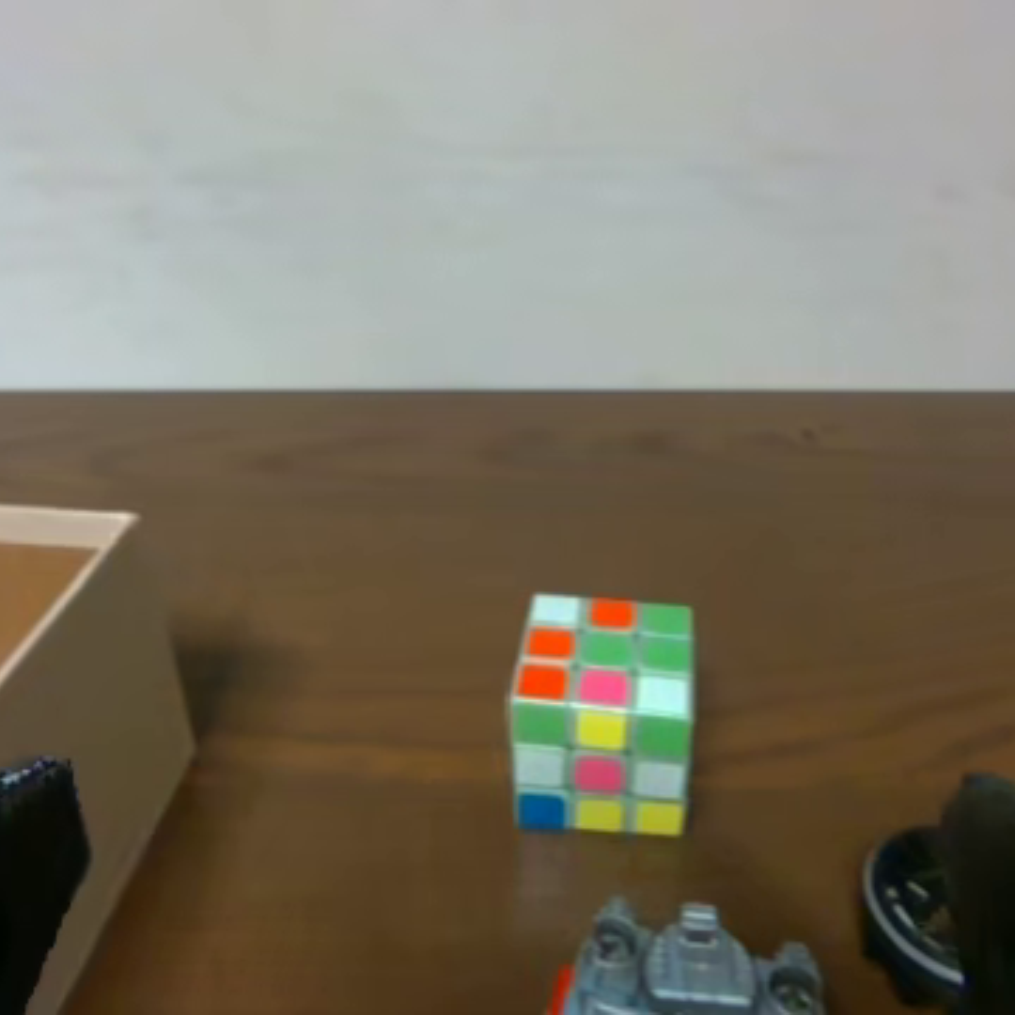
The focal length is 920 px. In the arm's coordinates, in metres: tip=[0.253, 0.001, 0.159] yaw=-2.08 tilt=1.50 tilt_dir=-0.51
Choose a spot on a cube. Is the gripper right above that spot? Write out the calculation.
Cube: pixel (599, 714)
Spot straight below the gripper: below the image
Offset right in the image ≈ 0.023 m
Offset up in the image ≈ 0.143 m
Image right, in the arm's axes = (cos(yaw), sin(yaw)) = (cos(-2.08), sin(-2.08)) = (-0.487, -0.873)
Image up, in the arm's axes = (-sin(yaw), cos(yaw)) = (0.873, -0.487)
Move = offset right × image right + offset up × image up = 0.023 × (-0.487, -0.873) + 0.143 × (0.873, -0.487) = (0.114, -0.090) m
Goal = tip + move = (0.253, 0.001) + (0.114, -0.090) = (0.367, -0.089) m
Distance to move = √(0.114² + (-0.090)²) = 0.145 m
Lined up (within 0.02 m)? 0.145 ≥ 0.02, so no
